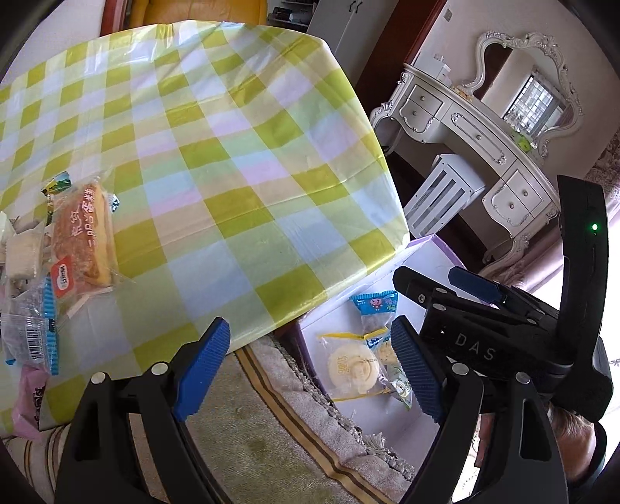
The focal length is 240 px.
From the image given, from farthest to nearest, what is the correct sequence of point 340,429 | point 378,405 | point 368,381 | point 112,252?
point 378,405 > point 368,381 > point 112,252 > point 340,429

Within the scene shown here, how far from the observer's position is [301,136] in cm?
30.5

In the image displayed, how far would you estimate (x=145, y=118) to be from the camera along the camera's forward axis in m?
0.262

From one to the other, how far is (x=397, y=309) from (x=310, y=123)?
33.6 centimetres

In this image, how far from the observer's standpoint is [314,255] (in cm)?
23.0

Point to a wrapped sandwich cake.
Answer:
(83, 240)

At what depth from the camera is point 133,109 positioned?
0.859ft

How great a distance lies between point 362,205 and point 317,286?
13.7cm

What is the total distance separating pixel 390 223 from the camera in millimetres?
292

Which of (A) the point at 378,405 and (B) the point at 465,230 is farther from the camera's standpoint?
(B) the point at 465,230

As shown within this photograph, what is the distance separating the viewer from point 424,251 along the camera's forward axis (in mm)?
393

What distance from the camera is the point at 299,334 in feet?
0.676

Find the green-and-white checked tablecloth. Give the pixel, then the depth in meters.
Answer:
(216, 163), 0.258 meters

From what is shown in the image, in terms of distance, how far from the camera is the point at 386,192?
290mm

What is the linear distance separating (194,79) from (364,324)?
1.700 ft

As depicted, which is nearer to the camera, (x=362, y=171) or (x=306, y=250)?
(x=306, y=250)

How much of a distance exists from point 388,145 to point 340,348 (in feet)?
6.049

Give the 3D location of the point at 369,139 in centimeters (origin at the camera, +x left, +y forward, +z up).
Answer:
(-7.6, 28.1, 15.6)

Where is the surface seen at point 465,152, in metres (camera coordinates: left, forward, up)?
(-0.982, 1.178, 0.673)
